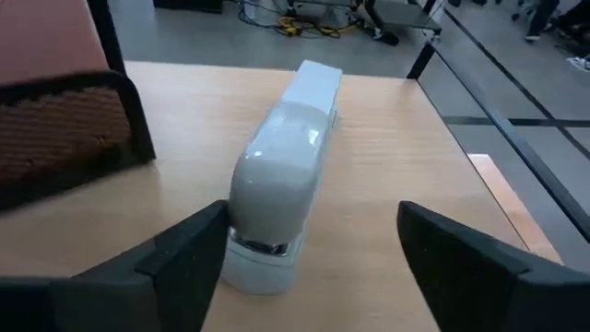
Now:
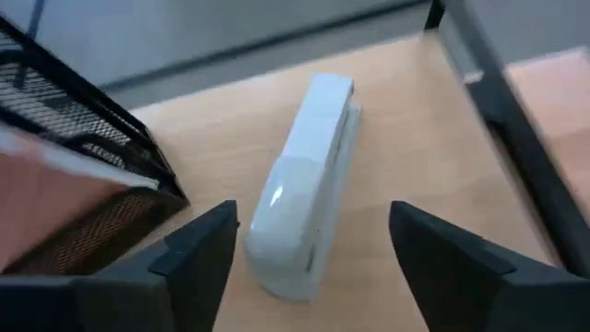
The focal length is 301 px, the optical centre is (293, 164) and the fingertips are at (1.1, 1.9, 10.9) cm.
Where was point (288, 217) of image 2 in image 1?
[294, 145]
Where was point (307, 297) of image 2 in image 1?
[281, 290]
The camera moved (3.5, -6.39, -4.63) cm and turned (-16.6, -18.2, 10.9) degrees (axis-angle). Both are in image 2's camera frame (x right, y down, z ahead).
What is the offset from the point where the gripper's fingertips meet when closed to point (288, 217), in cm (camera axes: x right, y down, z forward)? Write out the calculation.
Match in image 1: (294, 145)
Lens distortion: small
Without the rotation = (294, 145) rotated by (16.6, 18.2, -10.9) degrees = (383, 40)
Disparity in y = 40 - 217 = -177 px
Pixels from centre = 40 - 164 = -124 px
Depth = (focal length * move down - pixels from centre * move ahead) / disparity = (301 * (-6.39) - (-124) * (-4.63)) / (-177) = (-1923.39 - 574.12) / (-177) = -2497.51 / (-177) = 14.1 cm
Right of the camera = (x - centre x) * depth / focal length = (288 - 293) * 14.1 / 301 = -0.2 cm
Down from the camera = (y - centre y) * depth / focal length = (217 - 164) * 14.1 / 301 = 2.5 cm
Offset = (right, down, depth) - fingertips = (-0.2, 2.5, 14.1) - (1.1, 1.9, 10.9) = (-1.3, 0.6, 3.2) cm
Between the fingers? no
